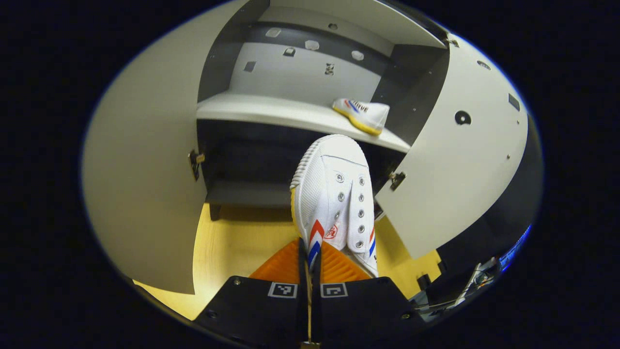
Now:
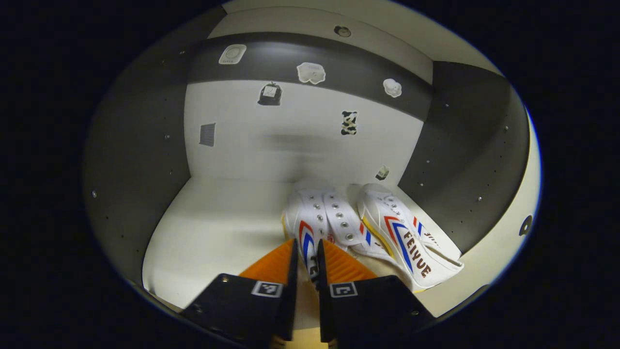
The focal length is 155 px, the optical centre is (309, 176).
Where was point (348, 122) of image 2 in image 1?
[329, 68]
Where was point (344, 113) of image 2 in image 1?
[327, 64]
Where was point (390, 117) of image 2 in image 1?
[355, 69]
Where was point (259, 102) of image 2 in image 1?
[283, 54]
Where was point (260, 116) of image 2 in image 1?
[282, 61]
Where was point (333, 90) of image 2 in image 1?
[322, 53]
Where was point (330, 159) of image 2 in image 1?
[316, 87]
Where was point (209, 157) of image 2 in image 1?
[246, 77]
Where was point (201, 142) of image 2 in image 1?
[244, 70]
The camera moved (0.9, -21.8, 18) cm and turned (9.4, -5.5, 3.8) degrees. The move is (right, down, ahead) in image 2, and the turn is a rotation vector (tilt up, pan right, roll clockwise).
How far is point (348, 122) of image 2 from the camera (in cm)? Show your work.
In image 1: (329, 68)
Lens distortion: too large to triangulate
Estimated depth ~ 25.0 cm
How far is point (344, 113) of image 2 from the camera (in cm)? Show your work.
In image 1: (327, 64)
Lens distortion: too large to triangulate
Estimated depth ~ 24.0 cm
